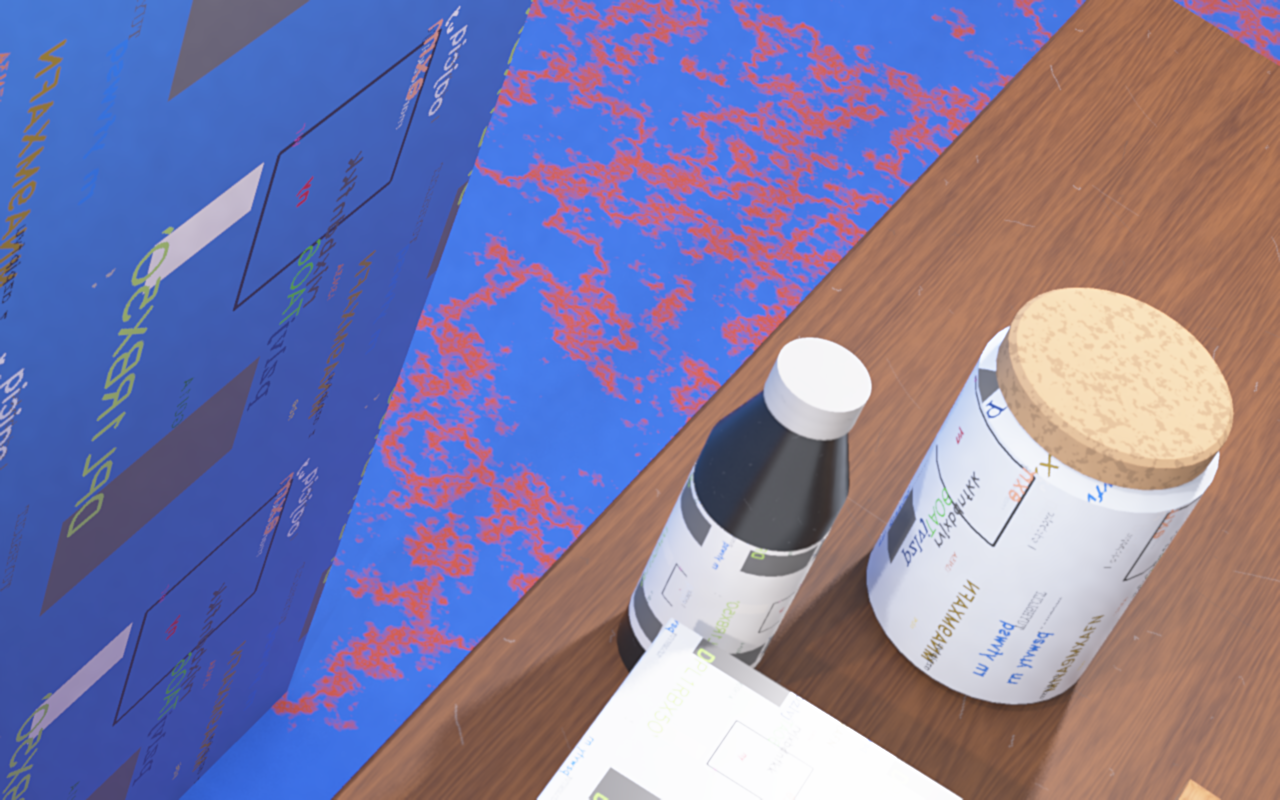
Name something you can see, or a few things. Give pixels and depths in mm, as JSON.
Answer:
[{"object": "bottle", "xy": [754, 508], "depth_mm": 889}]

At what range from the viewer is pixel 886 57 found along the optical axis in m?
2.662

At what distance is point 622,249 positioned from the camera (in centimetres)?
237.4

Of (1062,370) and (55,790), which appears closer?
(1062,370)

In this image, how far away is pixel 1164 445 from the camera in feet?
3.010

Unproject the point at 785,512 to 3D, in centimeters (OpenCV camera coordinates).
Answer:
(4.5, 3.5, 88.9)

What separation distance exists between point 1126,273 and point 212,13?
38.8cm

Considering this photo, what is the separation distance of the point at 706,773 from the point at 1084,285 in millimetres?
381

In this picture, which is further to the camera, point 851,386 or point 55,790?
point 55,790

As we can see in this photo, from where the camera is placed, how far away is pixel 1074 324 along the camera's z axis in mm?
945

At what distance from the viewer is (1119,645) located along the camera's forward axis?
103.7 cm

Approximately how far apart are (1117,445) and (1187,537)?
18.8 cm

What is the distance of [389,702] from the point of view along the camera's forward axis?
198.9 cm

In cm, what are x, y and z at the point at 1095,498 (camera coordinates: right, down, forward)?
(14.5, 3.1, 91.9)

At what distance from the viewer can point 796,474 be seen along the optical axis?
884 millimetres

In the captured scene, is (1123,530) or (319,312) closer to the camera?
(1123,530)

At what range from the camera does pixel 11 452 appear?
1269 millimetres

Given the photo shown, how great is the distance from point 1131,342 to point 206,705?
984mm
